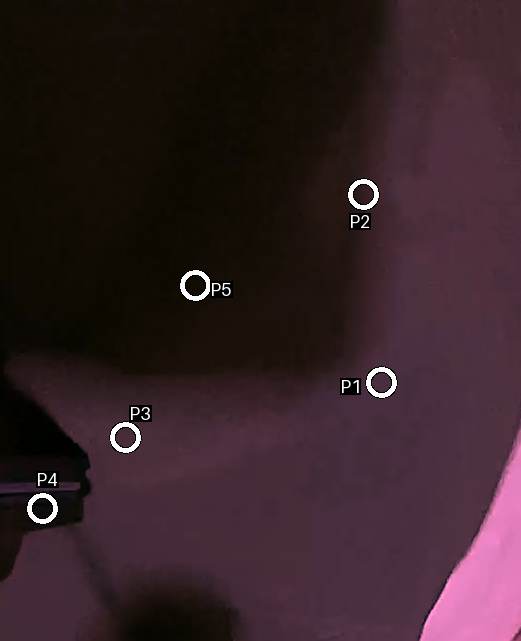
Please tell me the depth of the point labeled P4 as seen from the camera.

8.9 cm

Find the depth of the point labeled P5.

10.6 cm

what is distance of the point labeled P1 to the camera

13.0 cm

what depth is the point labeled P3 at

11.1 cm

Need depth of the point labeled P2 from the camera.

11.6 cm

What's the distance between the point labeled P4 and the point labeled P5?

4.6 cm

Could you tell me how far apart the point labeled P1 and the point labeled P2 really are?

4.1 cm

